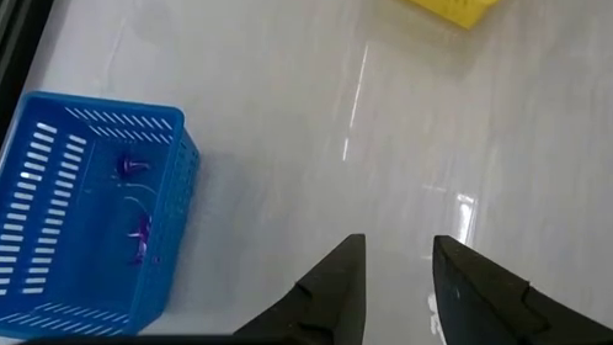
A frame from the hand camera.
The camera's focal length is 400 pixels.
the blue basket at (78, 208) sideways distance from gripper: Left by 22.8 cm
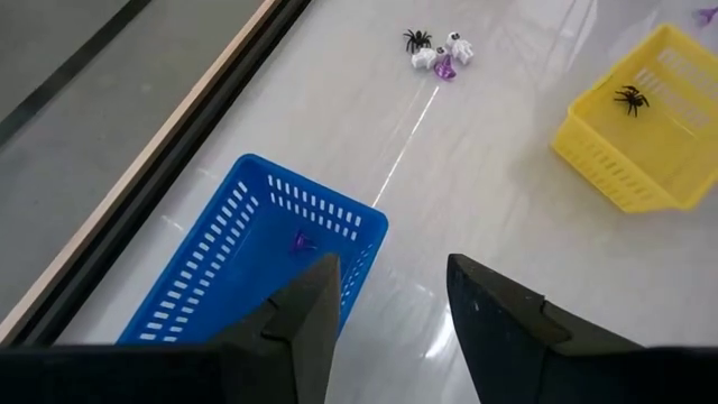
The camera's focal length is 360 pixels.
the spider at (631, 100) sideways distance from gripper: Right by 25.3 cm
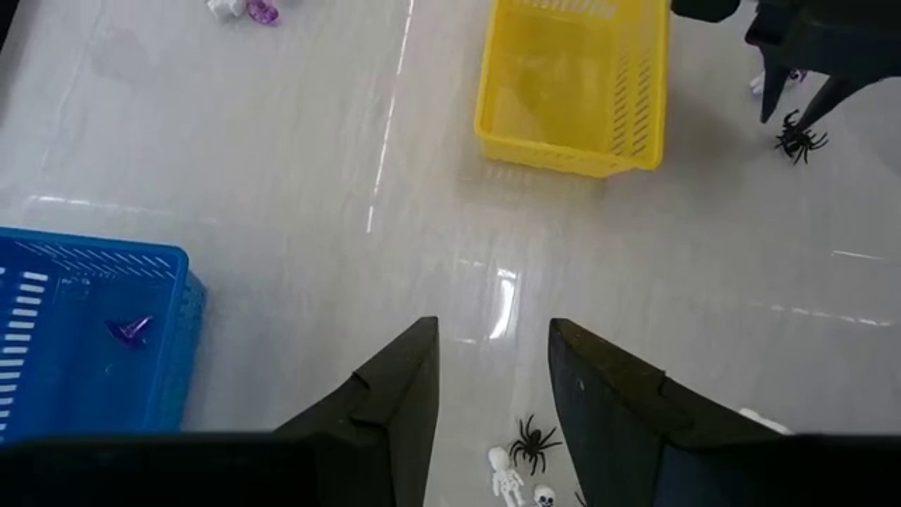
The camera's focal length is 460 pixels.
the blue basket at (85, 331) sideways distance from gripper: Left by 23.2 cm
